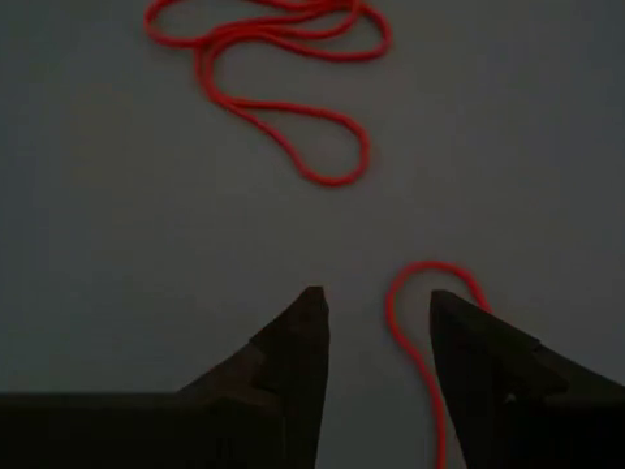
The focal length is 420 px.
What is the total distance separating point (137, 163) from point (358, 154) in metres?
0.08

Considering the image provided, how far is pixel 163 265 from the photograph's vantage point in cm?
15.3

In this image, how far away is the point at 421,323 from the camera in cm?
14.7

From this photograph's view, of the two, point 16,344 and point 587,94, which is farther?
point 587,94

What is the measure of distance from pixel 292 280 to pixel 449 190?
6.9 centimetres

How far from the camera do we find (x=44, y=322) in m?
0.15

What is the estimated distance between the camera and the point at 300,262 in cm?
15.3

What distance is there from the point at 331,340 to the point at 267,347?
0.250ft

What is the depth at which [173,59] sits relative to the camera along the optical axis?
0.17 metres

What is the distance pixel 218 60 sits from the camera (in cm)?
17.1

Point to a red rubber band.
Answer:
[392,313]

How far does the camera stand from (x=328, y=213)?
15.7 cm

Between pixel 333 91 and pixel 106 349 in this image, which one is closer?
pixel 106 349

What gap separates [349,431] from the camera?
14.0 cm

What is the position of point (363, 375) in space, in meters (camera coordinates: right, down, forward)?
(0.018, 0.049, 0.144)

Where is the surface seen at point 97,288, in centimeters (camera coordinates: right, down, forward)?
(-7.4, 1.9, 15.1)

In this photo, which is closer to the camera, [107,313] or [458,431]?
[458,431]

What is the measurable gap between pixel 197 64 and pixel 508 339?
0.15 m
